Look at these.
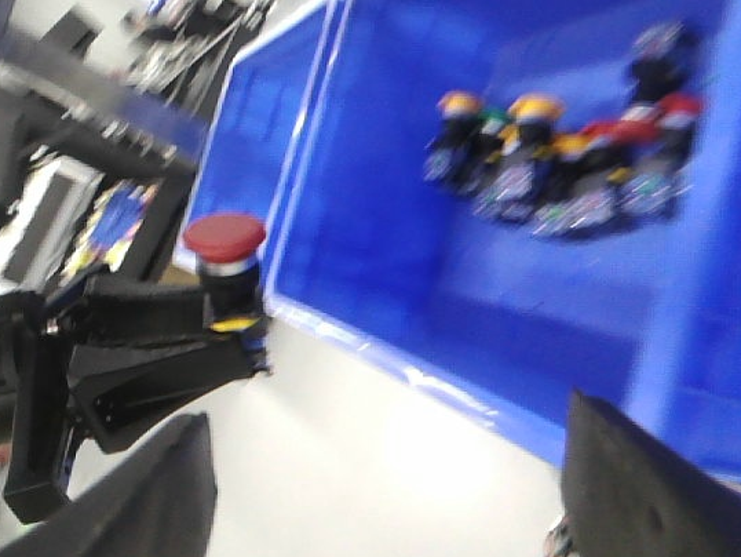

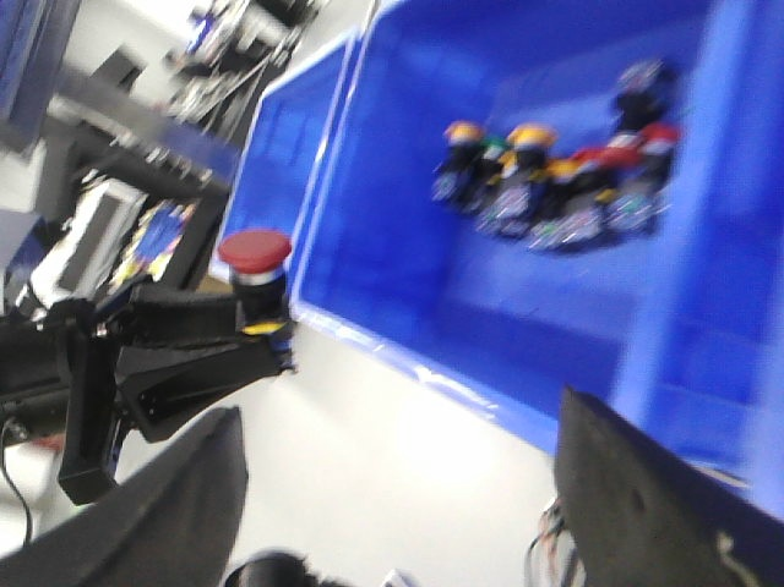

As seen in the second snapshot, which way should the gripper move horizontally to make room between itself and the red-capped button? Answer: right
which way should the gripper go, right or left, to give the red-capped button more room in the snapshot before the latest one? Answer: right
